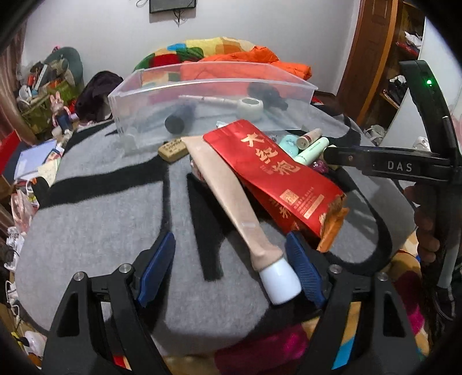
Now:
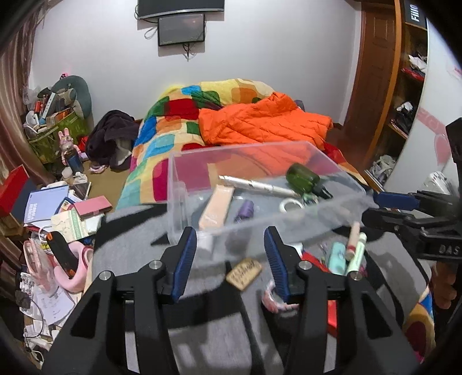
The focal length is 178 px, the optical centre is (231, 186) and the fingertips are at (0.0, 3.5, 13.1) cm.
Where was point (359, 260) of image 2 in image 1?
[314, 150]
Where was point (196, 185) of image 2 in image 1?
[150, 100]
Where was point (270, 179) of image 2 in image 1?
[230, 97]
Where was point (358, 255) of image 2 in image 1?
[314, 146]
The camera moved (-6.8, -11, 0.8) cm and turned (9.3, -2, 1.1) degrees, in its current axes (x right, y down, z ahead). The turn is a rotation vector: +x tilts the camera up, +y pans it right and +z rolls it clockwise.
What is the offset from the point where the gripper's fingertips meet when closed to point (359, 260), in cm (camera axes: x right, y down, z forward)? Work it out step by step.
Match in image 1: (314, 150)
Lens distortion: too large to triangulate
Estimated depth: about 17.2 cm
Right of the camera: about 16.8 cm
Down from the camera: about 9.7 cm
From the fingertips = (right, down, depth) - fingertips = (16.8, 9.7, 17.2) - (0.0, 3.5, 13.1) = (16.8, 6.2, 4.1) cm
Would closing now pinch that exact spot? no
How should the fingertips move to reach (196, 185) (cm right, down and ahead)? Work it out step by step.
Match in image 1: (150, 100)
Lens distortion: too large to triangulate
Estimated depth: about 30.5 cm
Right of the camera = (x - centre x) * depth / focal length = (196 - 231) * 30.5 / 178 = -6.0 cm
Down from the camera = (y - centre y) * depth / focal length = (185 - 186) * 30.5 / 178 = -0.2 cm
From the fingertips = (right, down, depth) - fingertips = (-6.0, -0.2, 30.5) - (0.0, 3.5, 13.1) = (-6.0, -3.7, 17.4) cm
Would closing now pinch that exact spot? no
